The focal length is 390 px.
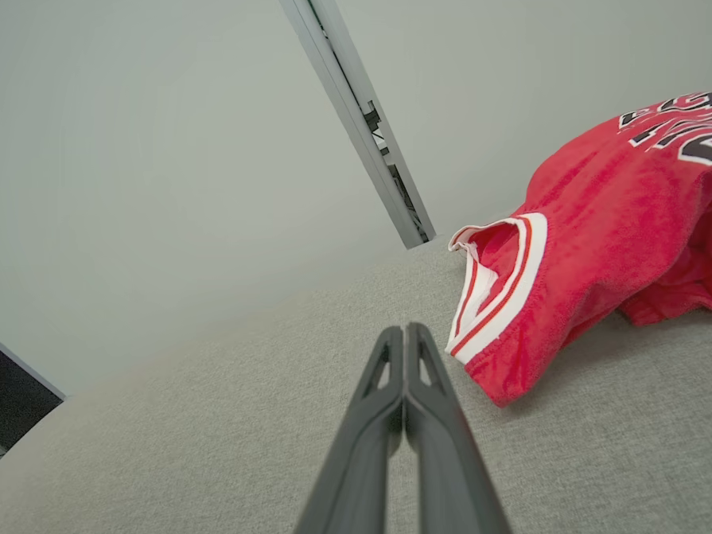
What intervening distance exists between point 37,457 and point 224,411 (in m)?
0.32

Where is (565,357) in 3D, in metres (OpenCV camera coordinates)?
(0.116, 0.050, 0.204)

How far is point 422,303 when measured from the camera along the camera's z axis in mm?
314

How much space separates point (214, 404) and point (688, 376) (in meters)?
0.34

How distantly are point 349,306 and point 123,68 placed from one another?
22.84 inches

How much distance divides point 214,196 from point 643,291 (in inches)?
27.87

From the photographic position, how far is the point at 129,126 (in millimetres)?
715

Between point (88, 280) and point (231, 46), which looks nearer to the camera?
point (231, 46)

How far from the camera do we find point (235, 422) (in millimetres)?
304

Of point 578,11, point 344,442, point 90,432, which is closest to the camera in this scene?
point 344,442

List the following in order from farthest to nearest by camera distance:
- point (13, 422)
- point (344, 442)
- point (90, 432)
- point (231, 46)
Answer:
point (13, 422) → point (231, 46) → point (90, 432) → point (344, 442)

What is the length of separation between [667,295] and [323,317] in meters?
0.28

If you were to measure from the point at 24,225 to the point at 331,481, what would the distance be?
100.2cm

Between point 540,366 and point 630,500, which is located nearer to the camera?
point 630,500

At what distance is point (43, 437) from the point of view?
1.739 feet

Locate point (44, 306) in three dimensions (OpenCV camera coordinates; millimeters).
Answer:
(-679, 89, 915)

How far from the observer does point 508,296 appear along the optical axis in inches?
8.07

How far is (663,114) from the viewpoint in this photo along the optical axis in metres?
0.21

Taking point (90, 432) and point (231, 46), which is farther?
point (231, 46)

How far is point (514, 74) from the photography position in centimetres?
60.5

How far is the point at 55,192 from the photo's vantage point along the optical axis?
78.5 centimetres

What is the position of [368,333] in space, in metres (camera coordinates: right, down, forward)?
(0.010, 0.054, 0.316)

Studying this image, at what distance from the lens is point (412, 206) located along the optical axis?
739 millimetres
